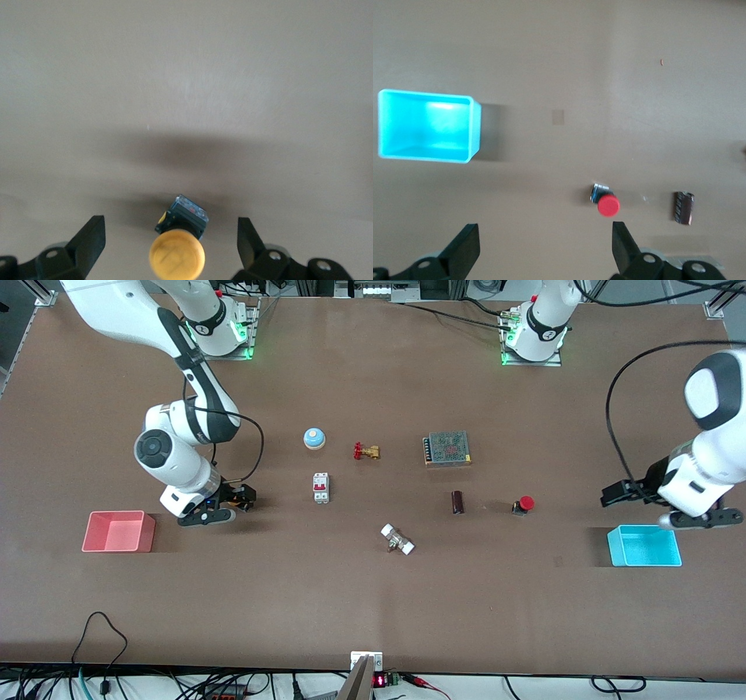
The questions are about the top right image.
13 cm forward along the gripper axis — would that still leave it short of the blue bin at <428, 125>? Yes.
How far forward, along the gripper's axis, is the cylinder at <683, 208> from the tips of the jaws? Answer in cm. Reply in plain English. The forward distance from the fingertips along the approach axis to the cylinder at <683, 208> is 29.1 cm.
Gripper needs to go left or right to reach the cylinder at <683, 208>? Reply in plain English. Horizontally, the cylinder at <683, 208> is offset from the gripper to the right.
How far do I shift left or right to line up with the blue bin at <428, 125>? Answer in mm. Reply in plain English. Measured sideways from the fingers, the position of the blue bin at <428, 125> is 249 mm left.
